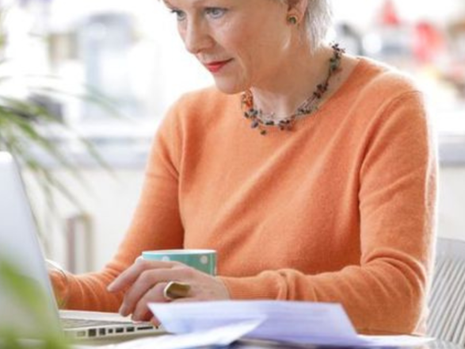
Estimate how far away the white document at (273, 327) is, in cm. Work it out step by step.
Edges: (159, 322), (427, 338)
Actual size ~ 22.5 cm
Size in pixels = sqrt((427 - 159)**2 + (338 - 322)**2) = 268 px
Focal length ~ 2270 px
Depth = focal length * actual size / size in pixels = 2270 * 22.5 / 268 = 190.6 cm
